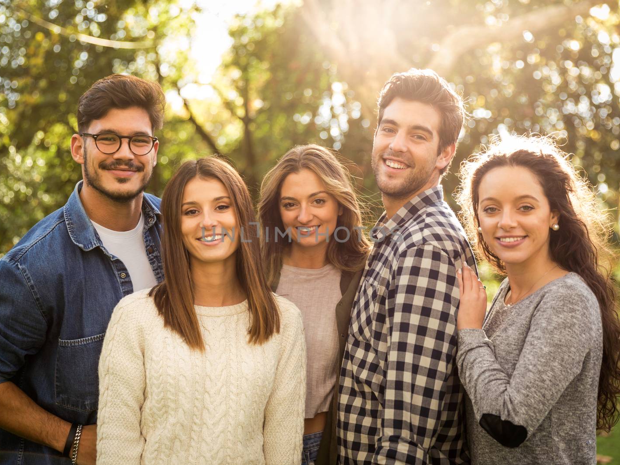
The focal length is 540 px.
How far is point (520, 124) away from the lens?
8.20 metres

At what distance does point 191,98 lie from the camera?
54.6 ft

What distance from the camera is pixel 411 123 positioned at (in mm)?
2744

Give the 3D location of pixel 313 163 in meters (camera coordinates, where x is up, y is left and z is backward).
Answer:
(0.39, -0.02, -3.09)

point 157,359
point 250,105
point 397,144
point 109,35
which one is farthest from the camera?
point 250,105

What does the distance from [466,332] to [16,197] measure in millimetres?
9261

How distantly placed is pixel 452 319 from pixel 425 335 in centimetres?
15

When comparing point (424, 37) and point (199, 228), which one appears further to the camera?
point (424, 37)

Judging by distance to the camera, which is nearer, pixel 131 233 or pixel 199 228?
pixel 199 228

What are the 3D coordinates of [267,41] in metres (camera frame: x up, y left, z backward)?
(3.78, 0.84, -10.76)

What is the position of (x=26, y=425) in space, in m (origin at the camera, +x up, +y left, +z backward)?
(-0.89, 1.31, -2.49)

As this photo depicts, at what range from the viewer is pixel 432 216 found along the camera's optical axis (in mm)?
2459

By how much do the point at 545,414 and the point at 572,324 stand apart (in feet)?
1.15

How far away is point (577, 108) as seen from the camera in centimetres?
862

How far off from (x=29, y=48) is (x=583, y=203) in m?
9.52

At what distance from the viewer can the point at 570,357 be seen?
202 centimetres

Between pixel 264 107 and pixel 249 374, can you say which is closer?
pixel 249 374

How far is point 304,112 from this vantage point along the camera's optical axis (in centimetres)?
987

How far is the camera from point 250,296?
2.54 meters

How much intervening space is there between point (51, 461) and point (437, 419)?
5.90ft

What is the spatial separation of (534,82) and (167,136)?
8.32 m

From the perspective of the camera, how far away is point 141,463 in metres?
2.24

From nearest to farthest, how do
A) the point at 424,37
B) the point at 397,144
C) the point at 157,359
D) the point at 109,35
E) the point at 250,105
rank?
the point at 157,359, the point at 397,144, the point at 424,37, the point at 109,35, the point at 250,105
